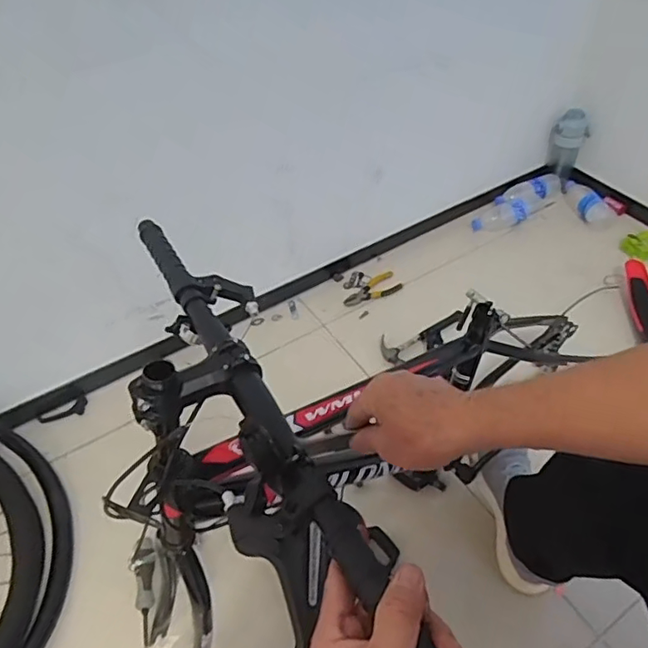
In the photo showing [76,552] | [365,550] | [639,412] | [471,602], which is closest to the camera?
[639,412]

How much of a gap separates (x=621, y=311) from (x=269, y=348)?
0.83 meters

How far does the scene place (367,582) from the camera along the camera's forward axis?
0.38 metres

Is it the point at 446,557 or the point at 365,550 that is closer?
the point at 365,550

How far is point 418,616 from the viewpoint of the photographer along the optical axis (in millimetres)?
353

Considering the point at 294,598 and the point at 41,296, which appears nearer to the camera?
the point at 294,598

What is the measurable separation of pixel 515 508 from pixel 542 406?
0.50 meters

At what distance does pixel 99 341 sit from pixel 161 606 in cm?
52.4

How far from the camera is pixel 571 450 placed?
39.6cm

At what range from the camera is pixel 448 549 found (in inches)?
37.84

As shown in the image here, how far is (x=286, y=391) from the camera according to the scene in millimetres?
1230

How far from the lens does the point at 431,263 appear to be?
149.4 cm

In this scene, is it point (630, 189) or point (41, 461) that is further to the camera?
point (630, 189)

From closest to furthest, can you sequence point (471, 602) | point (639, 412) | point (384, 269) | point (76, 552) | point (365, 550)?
point (639, 412)
point (365, 550)
point (471, 602)
point (76, 552)
point (384, 269)

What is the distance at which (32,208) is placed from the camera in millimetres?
982

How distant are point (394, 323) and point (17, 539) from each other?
0.88m

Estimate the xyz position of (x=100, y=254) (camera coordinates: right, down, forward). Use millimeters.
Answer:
(-433, -135, 1084)

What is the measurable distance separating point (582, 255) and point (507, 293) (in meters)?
0.24

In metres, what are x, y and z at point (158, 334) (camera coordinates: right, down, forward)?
(-0.358, 0.022, 1.214)

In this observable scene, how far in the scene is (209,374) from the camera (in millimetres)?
500

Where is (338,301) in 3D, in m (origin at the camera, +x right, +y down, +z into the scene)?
(0.036, -0.055, 1.370)

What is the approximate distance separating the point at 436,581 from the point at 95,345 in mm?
791

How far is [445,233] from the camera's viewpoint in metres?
1.53
